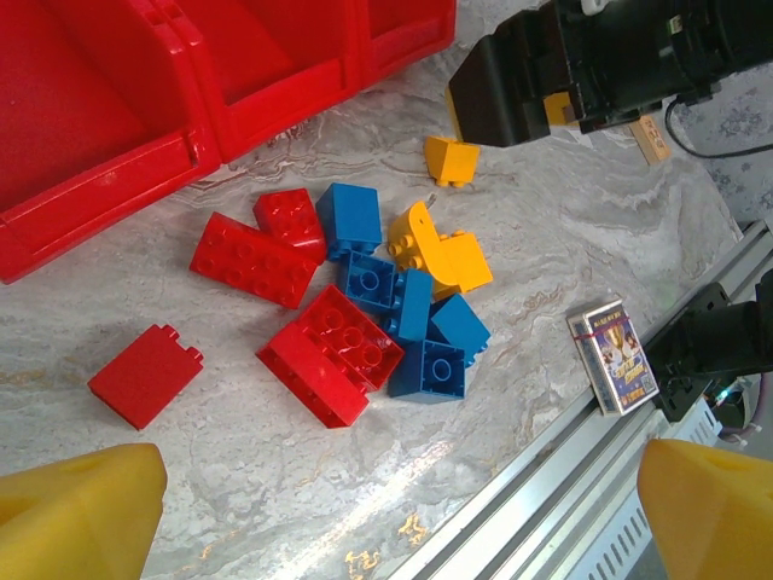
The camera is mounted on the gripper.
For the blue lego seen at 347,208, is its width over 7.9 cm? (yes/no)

no

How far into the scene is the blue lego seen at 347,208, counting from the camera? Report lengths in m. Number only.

0.30

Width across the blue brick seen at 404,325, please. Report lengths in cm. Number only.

2

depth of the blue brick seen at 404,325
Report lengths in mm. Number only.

294

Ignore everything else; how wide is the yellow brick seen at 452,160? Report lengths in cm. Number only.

4

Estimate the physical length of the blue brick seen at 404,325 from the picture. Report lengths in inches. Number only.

2

